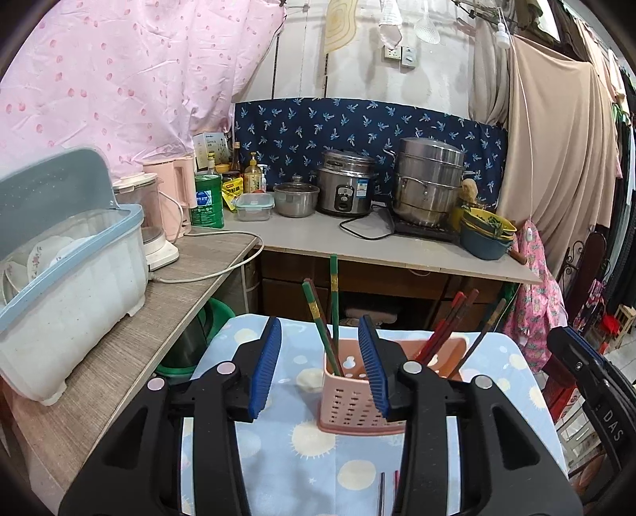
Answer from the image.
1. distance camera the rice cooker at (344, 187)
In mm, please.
919 millimetres
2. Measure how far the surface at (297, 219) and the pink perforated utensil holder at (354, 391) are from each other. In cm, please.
77.0 centimetres
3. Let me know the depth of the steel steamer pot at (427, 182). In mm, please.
775 millimetres
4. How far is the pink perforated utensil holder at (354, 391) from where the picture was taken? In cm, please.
23.3 centimetres
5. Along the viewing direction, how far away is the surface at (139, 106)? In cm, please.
47.6 centimetres
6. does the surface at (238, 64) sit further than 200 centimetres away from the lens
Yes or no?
no
